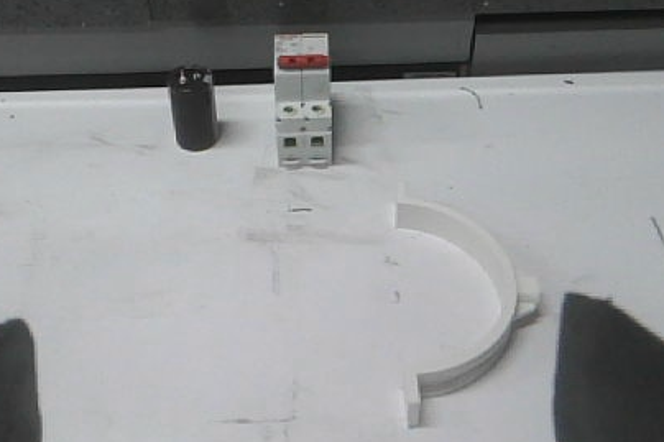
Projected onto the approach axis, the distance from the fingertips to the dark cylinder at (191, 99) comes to 0.396 metres.
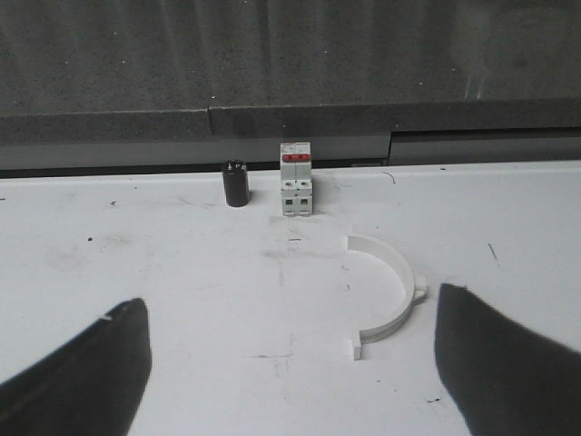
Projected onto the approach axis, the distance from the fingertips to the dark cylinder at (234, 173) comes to 0.394 metres.
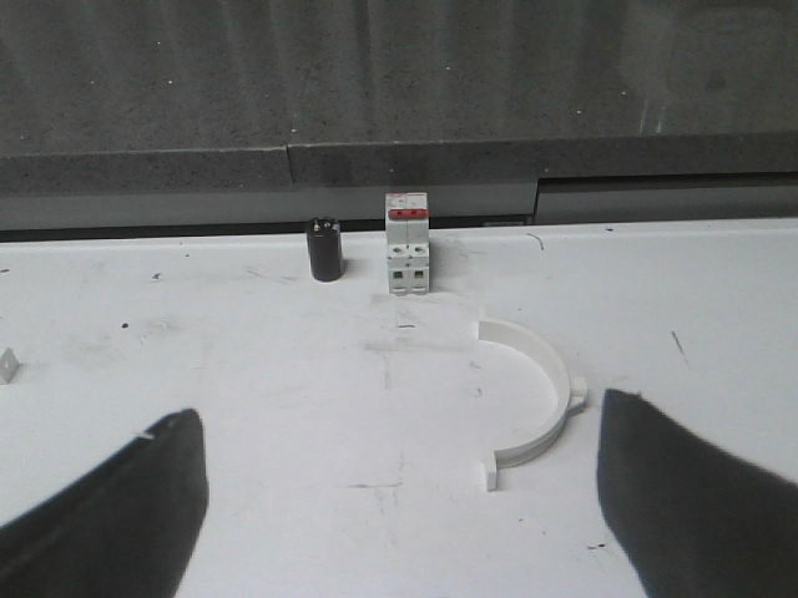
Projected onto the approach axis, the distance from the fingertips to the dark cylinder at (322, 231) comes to 0.397 metres.
